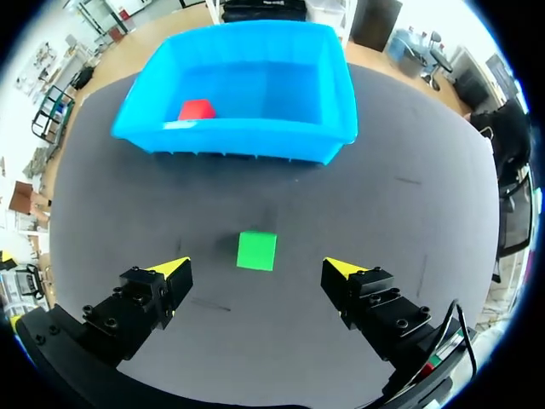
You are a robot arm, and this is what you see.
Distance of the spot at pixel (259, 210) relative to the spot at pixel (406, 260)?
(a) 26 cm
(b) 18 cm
b

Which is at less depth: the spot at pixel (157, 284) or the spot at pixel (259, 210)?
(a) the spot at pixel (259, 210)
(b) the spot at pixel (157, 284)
b

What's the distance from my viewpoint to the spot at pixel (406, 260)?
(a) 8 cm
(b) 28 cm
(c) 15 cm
c

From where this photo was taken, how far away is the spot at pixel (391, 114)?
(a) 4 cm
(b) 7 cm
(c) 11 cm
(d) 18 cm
d

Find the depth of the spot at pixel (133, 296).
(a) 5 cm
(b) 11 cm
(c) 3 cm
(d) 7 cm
a

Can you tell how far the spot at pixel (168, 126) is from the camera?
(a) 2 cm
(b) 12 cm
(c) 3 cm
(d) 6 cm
b

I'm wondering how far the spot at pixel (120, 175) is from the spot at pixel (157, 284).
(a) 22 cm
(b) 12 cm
a

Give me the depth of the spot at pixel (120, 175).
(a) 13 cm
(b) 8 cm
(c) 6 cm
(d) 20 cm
d

